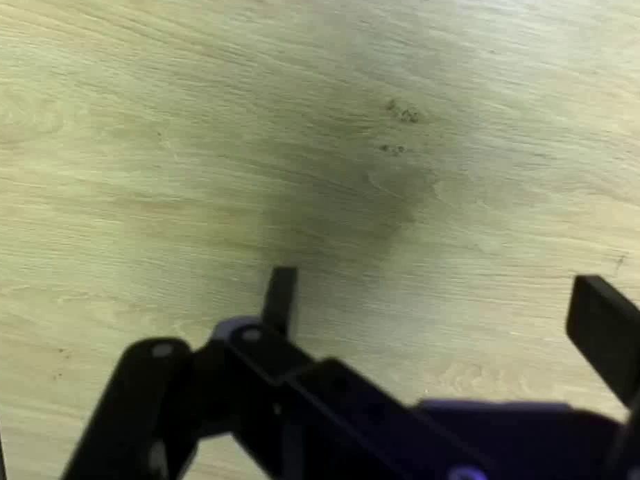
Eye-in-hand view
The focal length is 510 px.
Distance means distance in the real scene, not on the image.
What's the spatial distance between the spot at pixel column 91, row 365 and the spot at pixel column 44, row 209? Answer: About 0.145 metres.
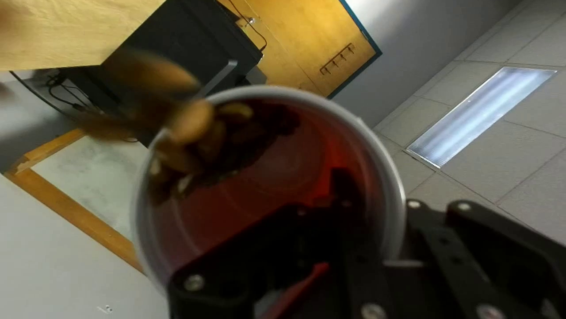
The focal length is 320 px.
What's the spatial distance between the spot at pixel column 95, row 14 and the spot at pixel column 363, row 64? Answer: About 2.565 metres.
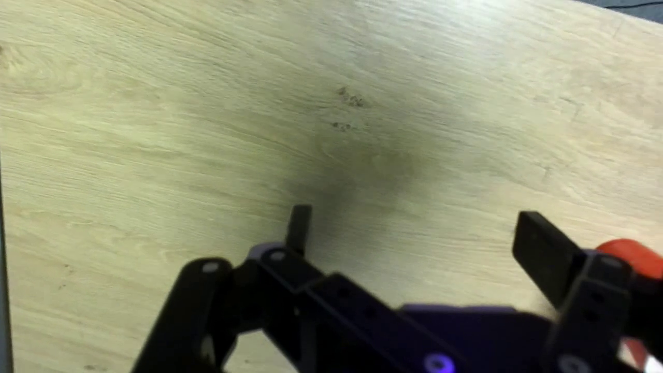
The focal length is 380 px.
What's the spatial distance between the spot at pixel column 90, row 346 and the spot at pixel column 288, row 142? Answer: About 0.348 metres.
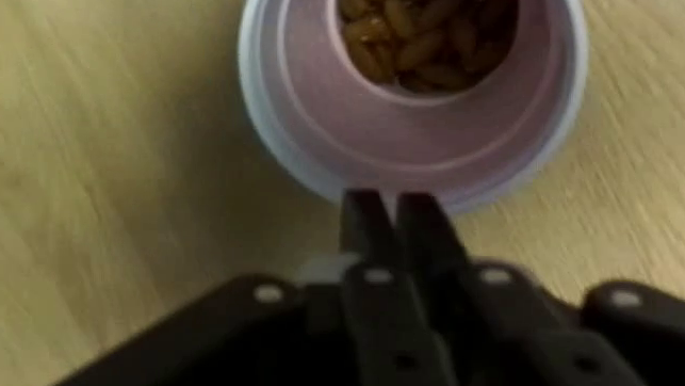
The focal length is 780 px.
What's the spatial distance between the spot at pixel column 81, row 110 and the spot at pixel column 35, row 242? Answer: About 0.085 metres.
